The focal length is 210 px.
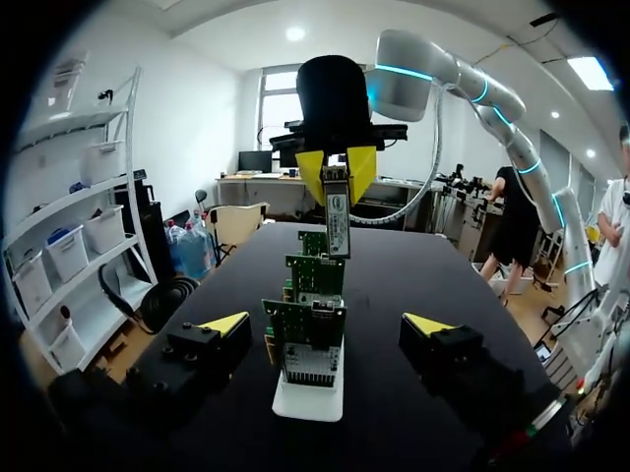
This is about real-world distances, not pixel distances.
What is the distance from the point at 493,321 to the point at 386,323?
24.1 centimetres

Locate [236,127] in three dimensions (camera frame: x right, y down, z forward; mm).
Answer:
(-1452, -1871, 2828)

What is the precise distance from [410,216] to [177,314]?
3.07m

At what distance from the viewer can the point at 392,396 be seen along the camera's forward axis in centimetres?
19.3

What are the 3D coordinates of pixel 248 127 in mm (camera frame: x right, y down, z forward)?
(-1281, -1907, 2943)

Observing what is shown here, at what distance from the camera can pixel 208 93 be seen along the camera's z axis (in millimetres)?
1935

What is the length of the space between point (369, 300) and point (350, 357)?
14.0cm

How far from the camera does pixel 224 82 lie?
2151 mm

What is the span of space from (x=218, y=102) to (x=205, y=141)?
66.0 centimetres

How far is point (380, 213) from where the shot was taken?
107.30 inches

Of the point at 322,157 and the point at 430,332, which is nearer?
the point at 430,332

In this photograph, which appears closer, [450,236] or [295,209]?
[450,236]

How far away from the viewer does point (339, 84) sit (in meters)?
0.16

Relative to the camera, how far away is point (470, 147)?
2165 mm

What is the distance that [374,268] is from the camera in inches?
19.33

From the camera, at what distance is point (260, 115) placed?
2928mm

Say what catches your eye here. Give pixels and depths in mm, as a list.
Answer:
- module (337, 210): 120 mm

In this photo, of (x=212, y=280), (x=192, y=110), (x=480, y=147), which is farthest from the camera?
(x=480, y=147)
